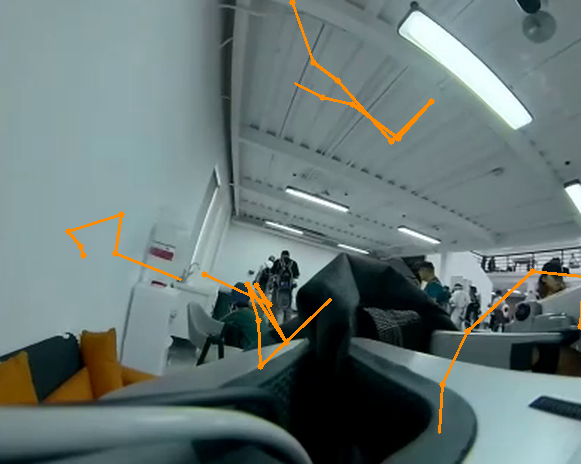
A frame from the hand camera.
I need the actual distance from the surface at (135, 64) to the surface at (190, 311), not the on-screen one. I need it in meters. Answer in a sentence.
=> That's roughly 1.56 meters.
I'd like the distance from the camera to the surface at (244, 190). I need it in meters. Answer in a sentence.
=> It's roughly 4.74 meters from the lens.
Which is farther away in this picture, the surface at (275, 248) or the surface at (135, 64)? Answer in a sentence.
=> The surface at (275, 248), it's more distant.
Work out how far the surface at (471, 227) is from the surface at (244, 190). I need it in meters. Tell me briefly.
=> About 4.65 meters.
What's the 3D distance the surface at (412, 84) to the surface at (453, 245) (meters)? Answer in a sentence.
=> The distance is about 3.79 meters.
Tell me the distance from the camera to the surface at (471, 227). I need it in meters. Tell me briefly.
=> 3.47 meters, roughly.
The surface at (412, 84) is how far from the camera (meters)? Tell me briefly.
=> Somewhere near 1.52 meters.
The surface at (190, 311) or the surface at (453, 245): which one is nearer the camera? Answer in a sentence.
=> The nearer one is the surface at (190, 311).
